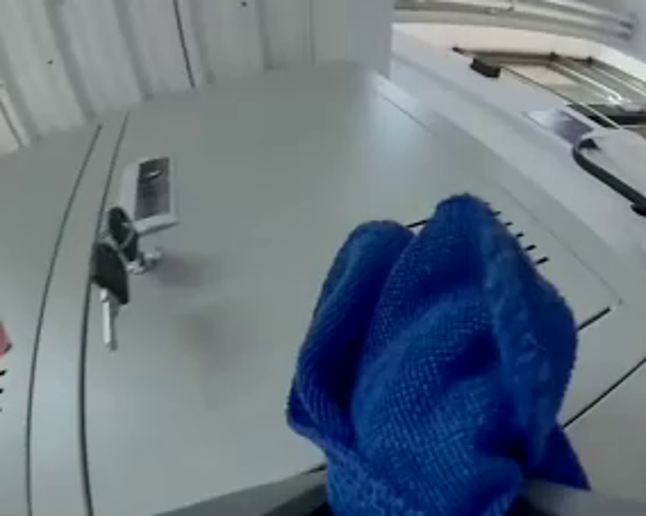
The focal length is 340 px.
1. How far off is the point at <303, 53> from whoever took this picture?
Around 133.9 cm.
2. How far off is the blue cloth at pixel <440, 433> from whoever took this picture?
Around 6.0 cm.
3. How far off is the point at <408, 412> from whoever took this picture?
Around 6.4 cm.
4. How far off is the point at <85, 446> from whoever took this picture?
Around 11.9 cm.
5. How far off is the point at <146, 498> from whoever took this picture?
Around 10.4 cm.
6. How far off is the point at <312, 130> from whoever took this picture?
Around 29.2 cm.
